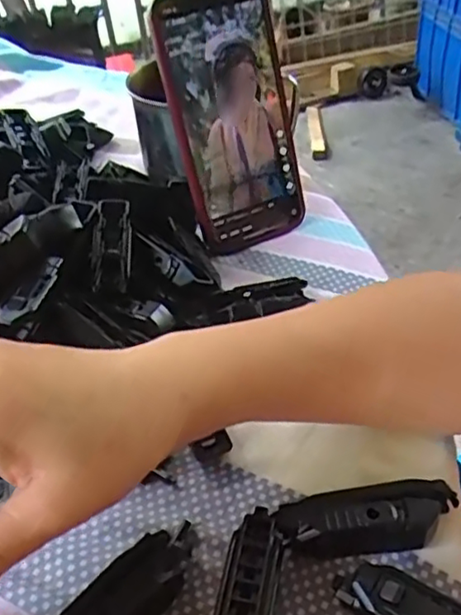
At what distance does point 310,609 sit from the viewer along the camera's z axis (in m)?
0.257

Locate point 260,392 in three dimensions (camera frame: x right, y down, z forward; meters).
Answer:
(0.012, 0.034, 0.258)

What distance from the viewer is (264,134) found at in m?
0.432

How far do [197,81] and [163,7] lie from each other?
4.5cm

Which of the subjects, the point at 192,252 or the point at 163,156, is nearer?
the point at 192,252

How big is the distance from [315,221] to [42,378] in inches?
11.33

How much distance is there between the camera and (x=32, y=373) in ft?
0.713

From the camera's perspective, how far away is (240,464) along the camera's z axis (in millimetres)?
314

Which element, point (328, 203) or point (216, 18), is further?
point (328, 203)

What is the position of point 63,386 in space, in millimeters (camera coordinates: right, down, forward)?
(-57, 27, 218)

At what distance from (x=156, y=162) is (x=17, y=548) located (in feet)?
1.048

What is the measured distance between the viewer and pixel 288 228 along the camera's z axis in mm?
451

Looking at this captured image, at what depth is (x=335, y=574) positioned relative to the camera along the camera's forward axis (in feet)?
0.872

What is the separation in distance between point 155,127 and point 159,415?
279 mm

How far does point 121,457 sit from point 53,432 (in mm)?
25

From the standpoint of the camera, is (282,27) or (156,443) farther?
(282,27)

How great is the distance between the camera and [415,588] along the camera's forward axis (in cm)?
23.7

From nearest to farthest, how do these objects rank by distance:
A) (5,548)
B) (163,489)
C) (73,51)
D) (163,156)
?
(5,548) → (163,489) → (163,156) → (73,51)

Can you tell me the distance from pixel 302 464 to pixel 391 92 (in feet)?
8.458

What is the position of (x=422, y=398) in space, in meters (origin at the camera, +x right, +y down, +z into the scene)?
(0.092, 0.043, 0.305)

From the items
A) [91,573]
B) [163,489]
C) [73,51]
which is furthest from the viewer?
[73,51]

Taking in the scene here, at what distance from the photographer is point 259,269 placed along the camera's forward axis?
0.429 meters

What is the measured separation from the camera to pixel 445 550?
0.270m
